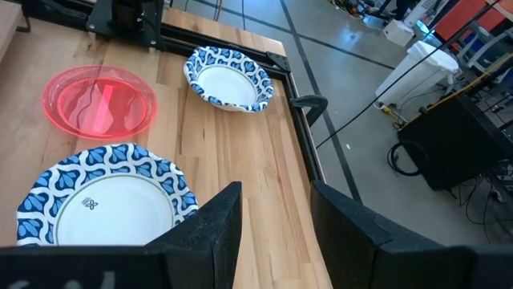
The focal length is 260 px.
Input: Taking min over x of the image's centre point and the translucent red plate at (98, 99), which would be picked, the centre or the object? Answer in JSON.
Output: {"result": "the object"}
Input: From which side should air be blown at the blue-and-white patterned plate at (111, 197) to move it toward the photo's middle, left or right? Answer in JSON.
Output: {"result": "left"}
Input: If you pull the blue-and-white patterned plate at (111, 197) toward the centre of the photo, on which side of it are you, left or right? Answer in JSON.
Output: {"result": "right"}
